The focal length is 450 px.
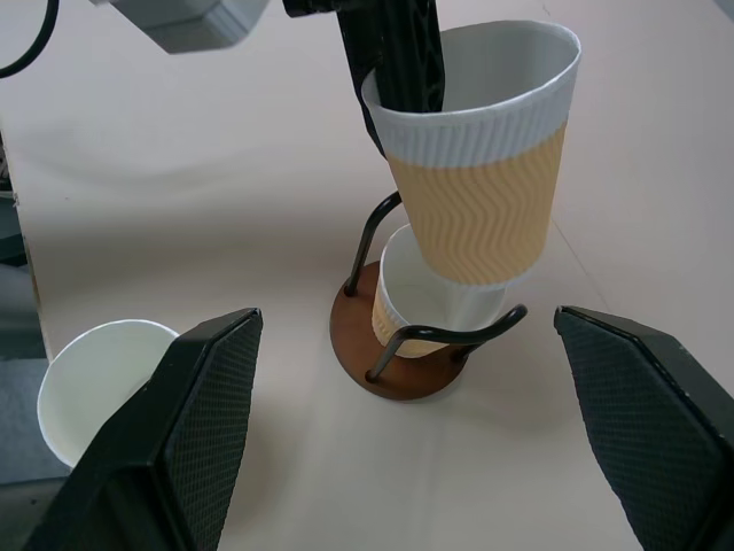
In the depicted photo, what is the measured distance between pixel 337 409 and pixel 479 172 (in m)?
0.213

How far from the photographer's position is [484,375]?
1.093ft

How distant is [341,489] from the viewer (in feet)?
0.962

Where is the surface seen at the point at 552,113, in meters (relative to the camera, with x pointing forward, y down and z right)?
(0.139, -0.050, 0.059)

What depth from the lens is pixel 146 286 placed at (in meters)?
0.326

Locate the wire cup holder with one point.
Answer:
[396,370]

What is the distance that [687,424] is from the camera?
6.2 centimetres

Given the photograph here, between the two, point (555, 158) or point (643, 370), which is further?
point (555, 158)

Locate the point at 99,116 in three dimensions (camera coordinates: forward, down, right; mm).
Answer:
(374, -133, -217)

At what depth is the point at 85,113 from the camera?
37.4cm

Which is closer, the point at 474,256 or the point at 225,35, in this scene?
the point at 225,35

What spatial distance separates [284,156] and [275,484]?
25.2 centimetres

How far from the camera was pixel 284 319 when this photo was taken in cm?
32.9

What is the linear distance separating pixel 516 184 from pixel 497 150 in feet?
0.059

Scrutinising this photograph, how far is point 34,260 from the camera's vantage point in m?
0.323

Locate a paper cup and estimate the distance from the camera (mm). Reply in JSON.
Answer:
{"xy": [477, 173], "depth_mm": 149}

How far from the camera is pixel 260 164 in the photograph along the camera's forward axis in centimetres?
37.6

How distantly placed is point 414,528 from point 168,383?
276mm

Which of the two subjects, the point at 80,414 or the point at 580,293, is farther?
the point at 580,293
